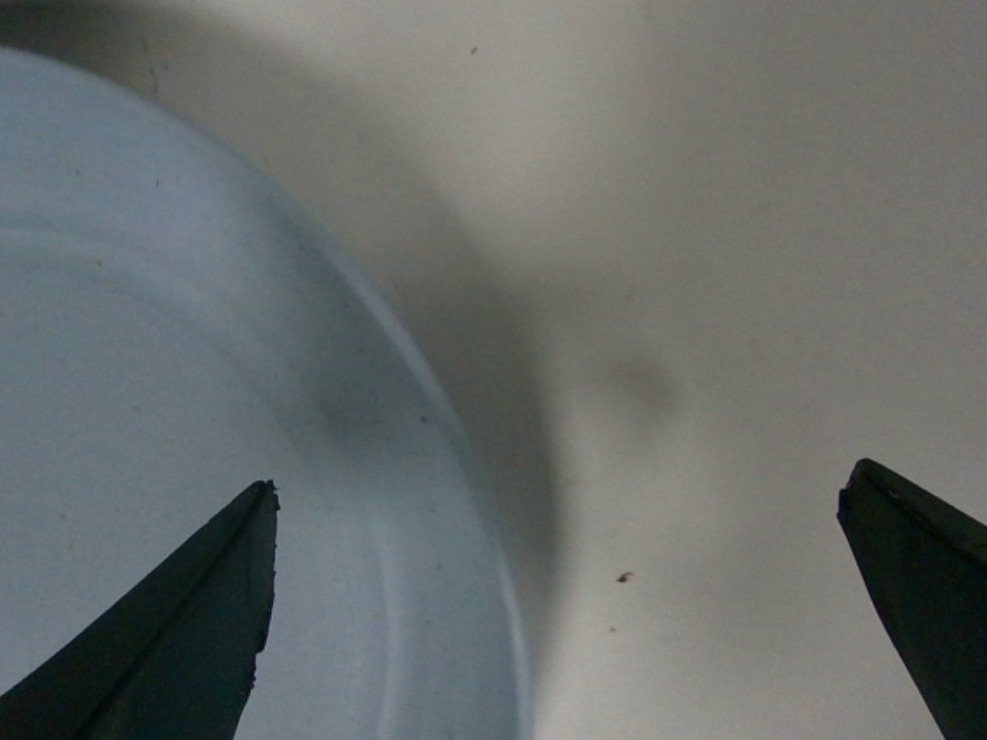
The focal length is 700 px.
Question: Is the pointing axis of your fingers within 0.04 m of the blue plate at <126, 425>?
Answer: No

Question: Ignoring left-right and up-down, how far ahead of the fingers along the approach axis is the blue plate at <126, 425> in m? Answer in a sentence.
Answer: The forward offset of the blue plate at <126, 425> from the gripper's fingertips along the tool axis is 0.035 m.

